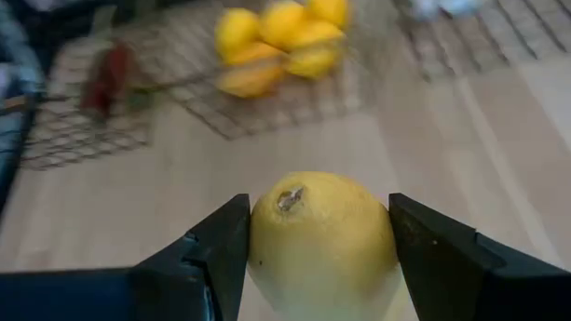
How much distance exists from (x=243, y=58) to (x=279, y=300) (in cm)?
30.5

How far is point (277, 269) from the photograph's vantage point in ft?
0.286

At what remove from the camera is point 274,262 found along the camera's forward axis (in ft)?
0.288

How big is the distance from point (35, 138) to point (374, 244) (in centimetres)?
52.1

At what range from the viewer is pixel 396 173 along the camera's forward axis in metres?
0.280

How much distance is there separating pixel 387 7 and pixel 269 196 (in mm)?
369

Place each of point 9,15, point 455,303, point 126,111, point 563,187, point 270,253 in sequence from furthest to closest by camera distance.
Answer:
point 9,15 → point 126,111 → point 563,187 → point 270,253 → point 455,303

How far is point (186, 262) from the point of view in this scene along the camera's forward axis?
63mm

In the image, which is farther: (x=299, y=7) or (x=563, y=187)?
(x=299, y=7)

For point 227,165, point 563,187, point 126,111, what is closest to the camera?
point 563,187

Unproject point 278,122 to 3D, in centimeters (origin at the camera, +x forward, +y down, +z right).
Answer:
(33.9, -4.3, -0.7)

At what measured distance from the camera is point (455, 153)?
0.897ft

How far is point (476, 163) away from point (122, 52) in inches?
18.34

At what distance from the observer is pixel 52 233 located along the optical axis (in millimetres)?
351

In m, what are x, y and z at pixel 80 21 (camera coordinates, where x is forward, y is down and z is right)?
(0.533, -0.245, -0.362)

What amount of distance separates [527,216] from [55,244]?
1.534ft

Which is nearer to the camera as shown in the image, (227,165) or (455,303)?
(455,303)

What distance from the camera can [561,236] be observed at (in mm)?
225

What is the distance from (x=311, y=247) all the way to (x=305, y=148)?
235 mm

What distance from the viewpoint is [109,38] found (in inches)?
19.85

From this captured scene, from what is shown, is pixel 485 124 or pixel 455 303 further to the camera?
pixel 485 124

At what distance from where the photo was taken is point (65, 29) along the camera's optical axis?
533 millimetres

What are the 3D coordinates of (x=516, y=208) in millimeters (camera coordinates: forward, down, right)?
(241, 39, 187)
